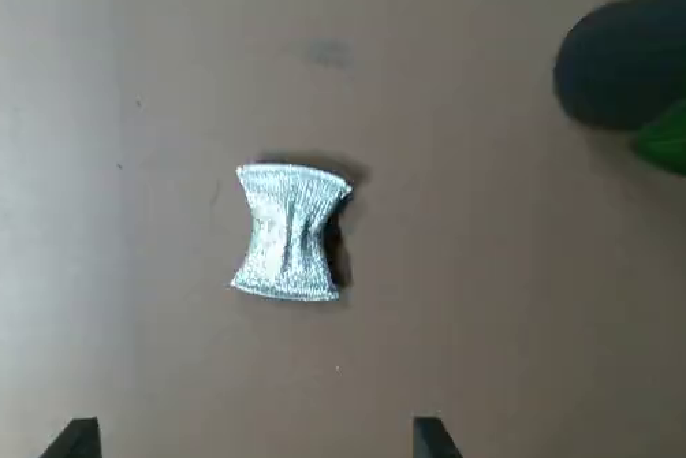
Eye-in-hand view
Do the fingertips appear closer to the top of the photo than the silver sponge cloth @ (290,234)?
No.

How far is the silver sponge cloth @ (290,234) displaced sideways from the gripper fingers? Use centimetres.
Right: 0.8cm.

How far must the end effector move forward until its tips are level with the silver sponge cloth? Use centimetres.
29.5cm.

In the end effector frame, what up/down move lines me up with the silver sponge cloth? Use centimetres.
Up: 2.3cm.

